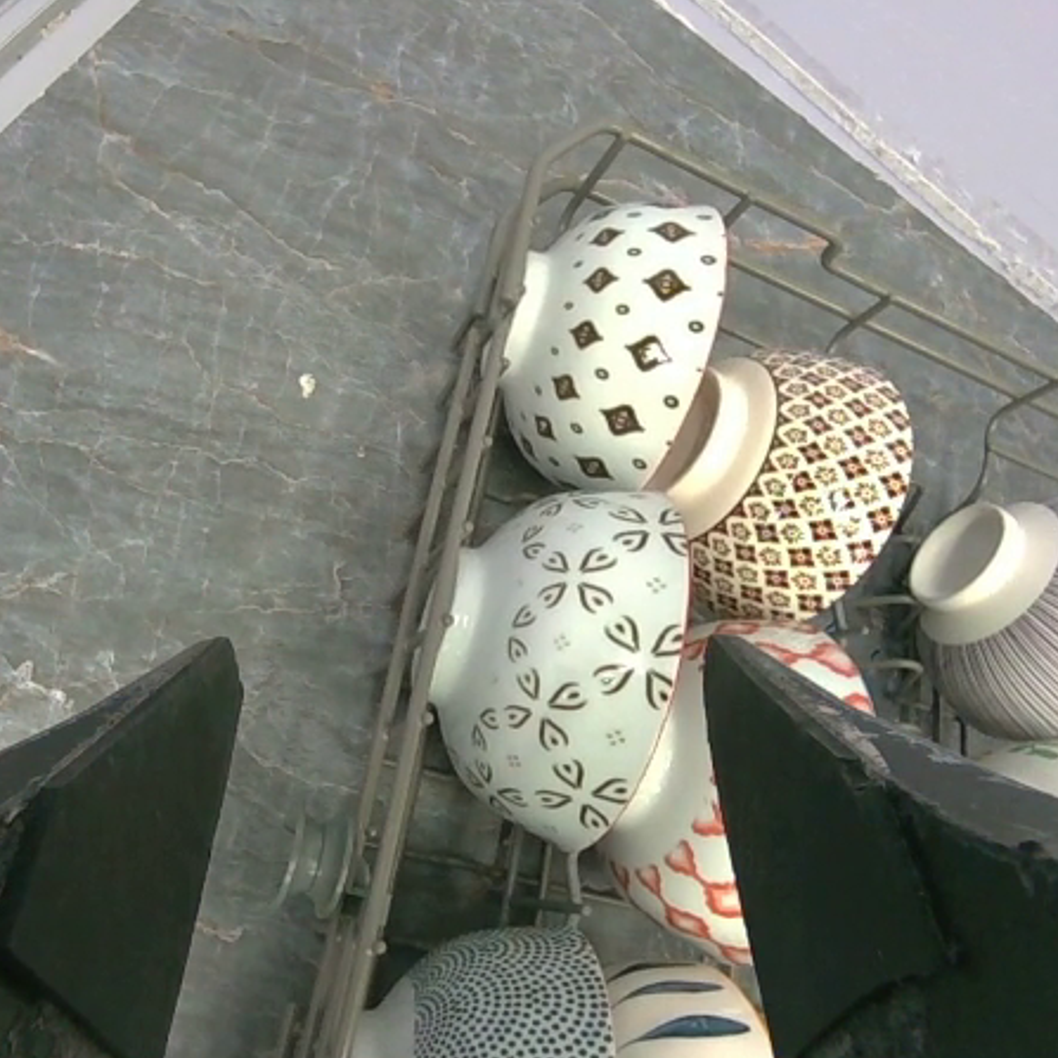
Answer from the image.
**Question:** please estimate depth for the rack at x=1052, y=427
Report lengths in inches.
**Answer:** 21.1 inches

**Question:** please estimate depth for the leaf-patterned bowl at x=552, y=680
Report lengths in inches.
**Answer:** 9.7 inches

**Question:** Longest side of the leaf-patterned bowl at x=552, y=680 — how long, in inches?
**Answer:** 3.8 inches

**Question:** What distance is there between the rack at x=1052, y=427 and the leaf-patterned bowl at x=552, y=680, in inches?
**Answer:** 17.4 inches

